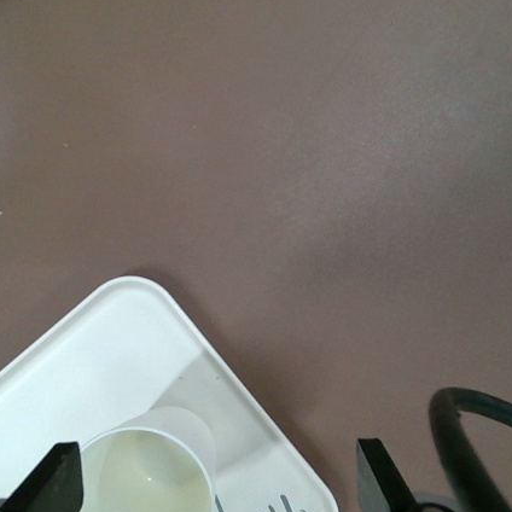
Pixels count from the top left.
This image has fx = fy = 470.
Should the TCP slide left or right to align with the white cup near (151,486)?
left

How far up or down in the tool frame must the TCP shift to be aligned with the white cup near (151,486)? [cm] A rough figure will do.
down: 9

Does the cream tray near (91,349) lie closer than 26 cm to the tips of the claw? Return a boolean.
True

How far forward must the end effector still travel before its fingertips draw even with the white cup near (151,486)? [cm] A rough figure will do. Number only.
13

